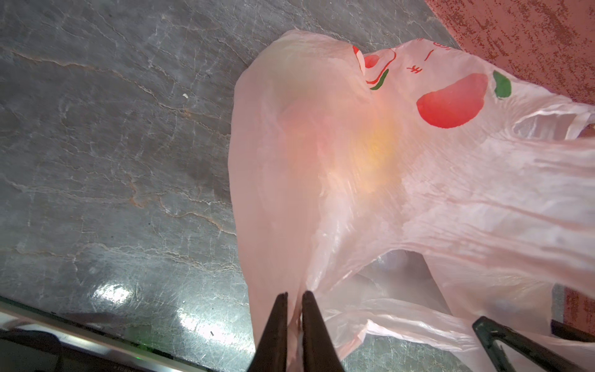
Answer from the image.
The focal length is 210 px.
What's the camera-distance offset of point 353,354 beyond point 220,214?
0.044m
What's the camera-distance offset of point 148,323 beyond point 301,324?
0.113m
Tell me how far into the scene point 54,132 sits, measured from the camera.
0.189m
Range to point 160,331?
0.203m
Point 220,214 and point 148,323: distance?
0.114m
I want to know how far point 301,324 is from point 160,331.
0.193m
